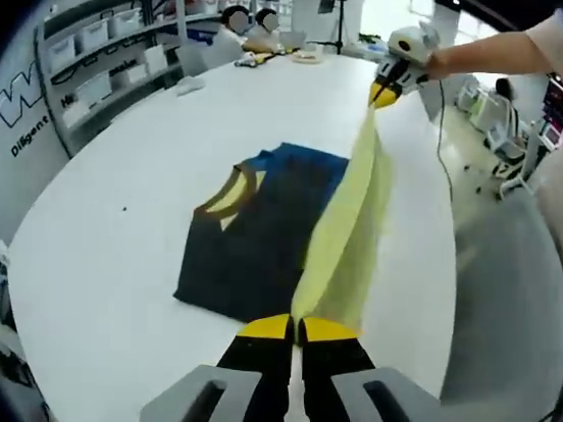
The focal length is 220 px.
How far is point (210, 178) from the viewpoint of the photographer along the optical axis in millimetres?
387

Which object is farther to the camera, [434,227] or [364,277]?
[434,227]

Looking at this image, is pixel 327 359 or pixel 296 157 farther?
pixel 296 157

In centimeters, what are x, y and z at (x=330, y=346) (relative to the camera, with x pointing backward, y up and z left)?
(-7.3, -5.4, -1.9)

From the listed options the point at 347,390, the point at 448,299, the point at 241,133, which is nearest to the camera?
the point at 347,390

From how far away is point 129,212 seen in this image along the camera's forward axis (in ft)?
1.11

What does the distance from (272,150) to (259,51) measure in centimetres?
144.4

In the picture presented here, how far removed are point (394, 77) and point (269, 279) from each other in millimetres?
386

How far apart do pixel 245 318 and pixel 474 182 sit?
104.62 inches

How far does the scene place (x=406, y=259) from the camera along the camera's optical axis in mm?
273

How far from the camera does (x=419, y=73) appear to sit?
0.26m

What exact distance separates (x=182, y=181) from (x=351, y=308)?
35.9 cm

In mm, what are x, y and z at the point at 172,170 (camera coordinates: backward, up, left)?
(-410, 85, 229)

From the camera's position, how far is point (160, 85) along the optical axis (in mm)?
2062

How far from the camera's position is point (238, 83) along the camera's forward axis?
802 millimetres

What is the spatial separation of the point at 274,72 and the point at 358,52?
2.31 m

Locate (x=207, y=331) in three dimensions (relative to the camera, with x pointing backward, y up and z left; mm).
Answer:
(-217, -141, 90)

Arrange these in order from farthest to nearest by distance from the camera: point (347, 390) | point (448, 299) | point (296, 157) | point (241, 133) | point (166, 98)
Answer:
point (166, 98) → point (241, 133) → point (296, 157) → point (448, 299) → point (347, 390)

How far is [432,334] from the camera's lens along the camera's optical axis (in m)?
0.20

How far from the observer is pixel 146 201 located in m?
0.36

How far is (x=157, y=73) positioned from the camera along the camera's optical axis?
5.188 ft

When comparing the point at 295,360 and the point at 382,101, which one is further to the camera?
the point at 382,101

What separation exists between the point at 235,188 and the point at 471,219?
6.549 feet
